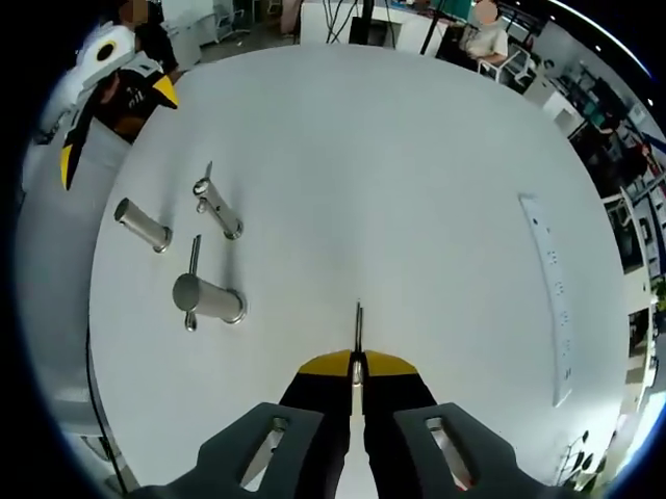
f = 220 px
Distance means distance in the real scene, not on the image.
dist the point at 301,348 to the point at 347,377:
0.075 m
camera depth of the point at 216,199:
0.122 m
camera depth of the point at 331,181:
0.192 m
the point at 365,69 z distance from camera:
0.281 m
